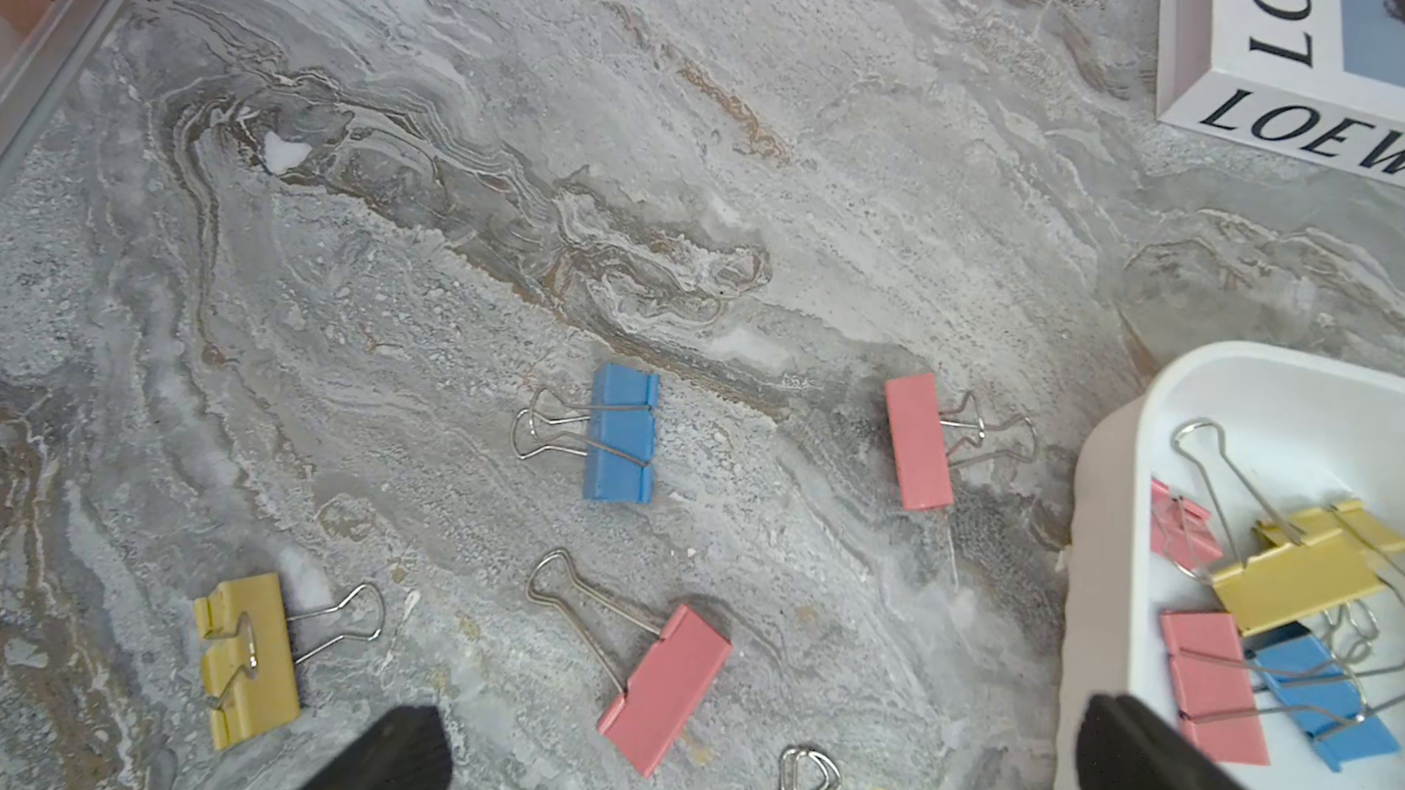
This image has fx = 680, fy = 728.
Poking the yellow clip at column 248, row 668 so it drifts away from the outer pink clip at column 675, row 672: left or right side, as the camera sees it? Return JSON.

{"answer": "right"}

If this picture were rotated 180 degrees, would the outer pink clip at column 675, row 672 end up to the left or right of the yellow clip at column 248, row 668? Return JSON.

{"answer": "left"}

